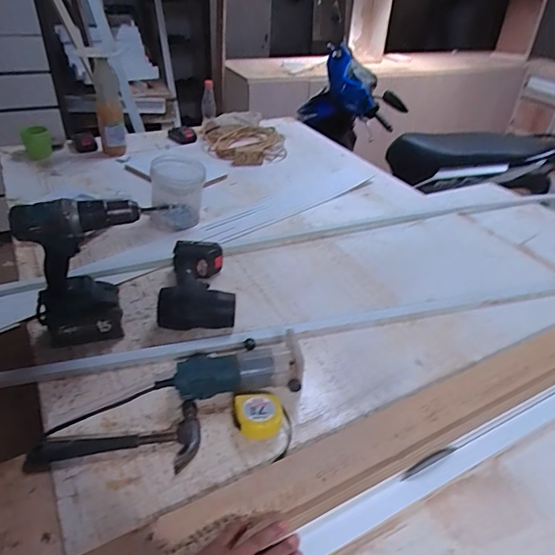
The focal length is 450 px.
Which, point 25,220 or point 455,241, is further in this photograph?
point 455,241

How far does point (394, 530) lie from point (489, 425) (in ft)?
0.840

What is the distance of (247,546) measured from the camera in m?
0.548

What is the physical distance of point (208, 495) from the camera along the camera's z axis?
0.636m

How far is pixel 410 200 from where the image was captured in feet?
5.109

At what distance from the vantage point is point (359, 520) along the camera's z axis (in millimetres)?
617

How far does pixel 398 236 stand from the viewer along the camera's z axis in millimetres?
1348

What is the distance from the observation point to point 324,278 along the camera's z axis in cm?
113.4

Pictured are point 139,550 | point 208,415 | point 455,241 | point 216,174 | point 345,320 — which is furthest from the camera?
point 216,174

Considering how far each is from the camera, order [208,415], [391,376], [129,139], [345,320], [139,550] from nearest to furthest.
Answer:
[139,550] < [208,415] < [391,376] < [345,320] < [129,139]

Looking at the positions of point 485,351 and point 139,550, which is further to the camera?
point 485,351

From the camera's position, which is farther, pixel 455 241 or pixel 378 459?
pixel 455 241

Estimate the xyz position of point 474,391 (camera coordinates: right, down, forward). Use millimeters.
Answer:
(357, 205, 811)

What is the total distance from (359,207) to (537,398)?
860 mm

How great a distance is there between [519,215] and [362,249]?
74.9cm

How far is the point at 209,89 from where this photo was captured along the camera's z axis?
1958 mm

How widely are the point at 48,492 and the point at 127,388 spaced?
0.209 metres

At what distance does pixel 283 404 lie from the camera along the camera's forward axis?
2.587 feet

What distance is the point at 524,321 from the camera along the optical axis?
1.008m

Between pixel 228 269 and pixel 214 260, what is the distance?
0.058 meters

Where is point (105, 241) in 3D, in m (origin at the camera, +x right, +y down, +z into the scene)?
(-0.476, -0.100, 1.240)

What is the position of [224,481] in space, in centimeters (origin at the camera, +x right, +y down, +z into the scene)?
(-7.8, 30.2, 66.5)

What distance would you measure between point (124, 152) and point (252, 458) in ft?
4.901
